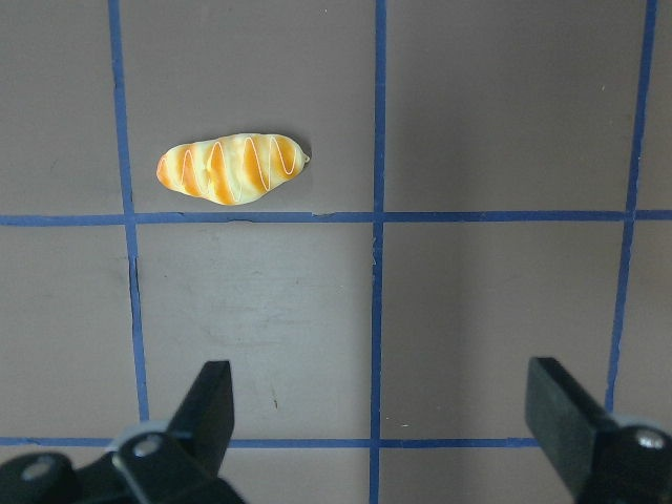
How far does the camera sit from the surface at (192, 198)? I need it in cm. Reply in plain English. It's 47.0 cm away.
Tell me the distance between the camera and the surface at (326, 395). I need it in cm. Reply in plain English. About 50.6 cm.
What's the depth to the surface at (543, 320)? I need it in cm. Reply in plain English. About 48.9 cm from the camera.
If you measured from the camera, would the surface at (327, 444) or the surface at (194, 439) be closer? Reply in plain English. The surface at (194, 439), by the look of it.
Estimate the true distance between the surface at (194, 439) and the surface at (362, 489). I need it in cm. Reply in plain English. 47.3 cm
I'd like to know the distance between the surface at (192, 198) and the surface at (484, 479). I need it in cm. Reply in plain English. About 41.9 cm, straight-line.
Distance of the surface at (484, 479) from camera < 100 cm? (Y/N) Y.
